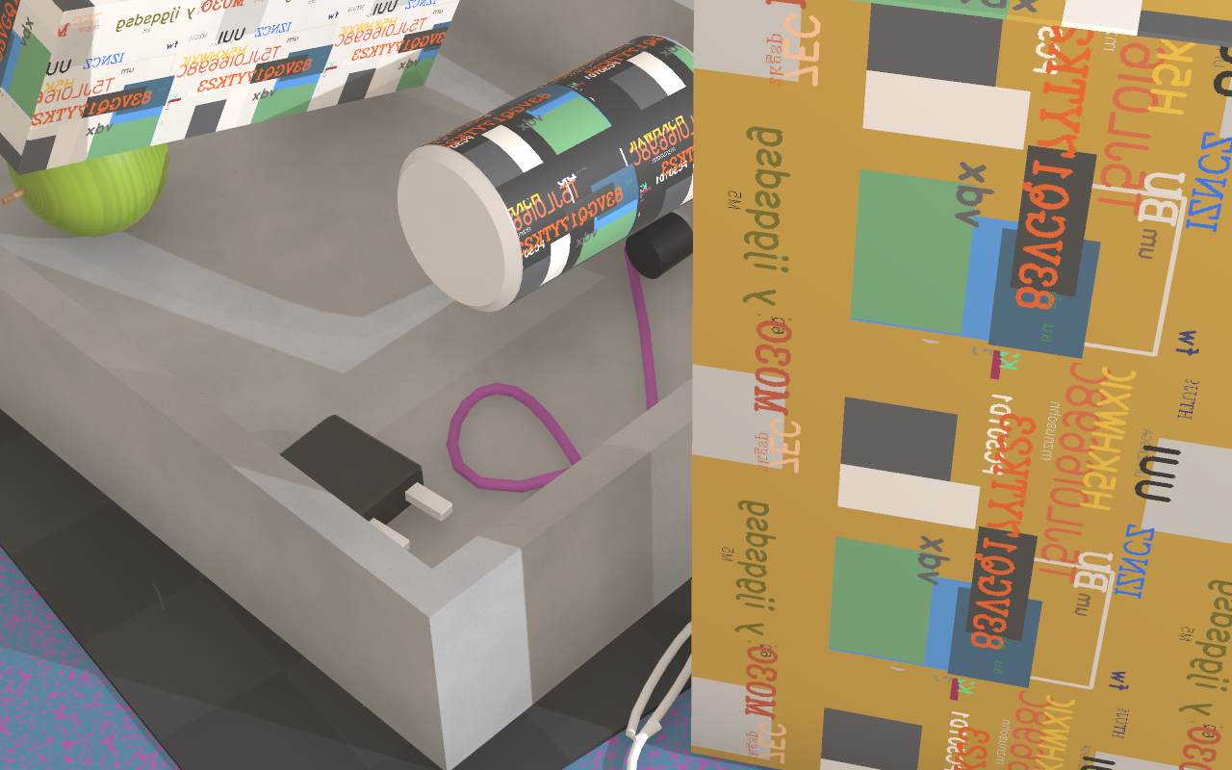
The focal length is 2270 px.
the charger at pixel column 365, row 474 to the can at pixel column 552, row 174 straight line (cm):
12.7
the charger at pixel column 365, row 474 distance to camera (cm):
79.4
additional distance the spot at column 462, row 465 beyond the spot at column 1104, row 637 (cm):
17.1
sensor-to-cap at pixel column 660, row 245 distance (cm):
87.6
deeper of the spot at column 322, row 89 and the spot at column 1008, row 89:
spot at column 322, row 89
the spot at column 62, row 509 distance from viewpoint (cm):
81.2
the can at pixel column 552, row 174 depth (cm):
81.7
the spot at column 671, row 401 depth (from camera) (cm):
73.8
